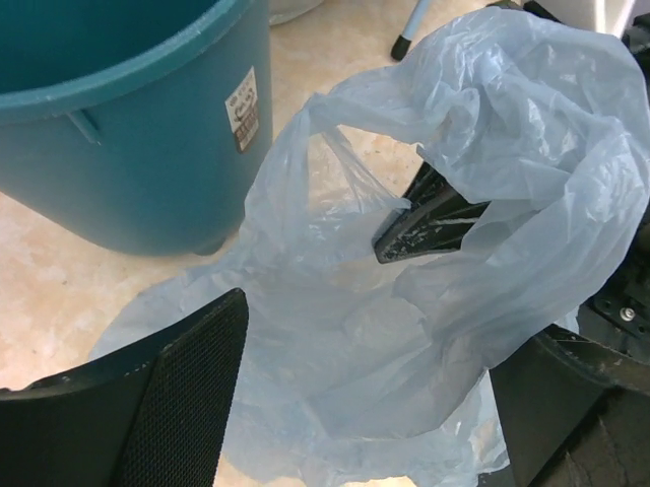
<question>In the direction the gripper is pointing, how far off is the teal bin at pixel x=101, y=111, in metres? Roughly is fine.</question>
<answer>~0.08 metres.</answer>
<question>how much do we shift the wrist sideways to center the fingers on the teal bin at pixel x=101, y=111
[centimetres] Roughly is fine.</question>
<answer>Left: 11 centimetres.</answer>
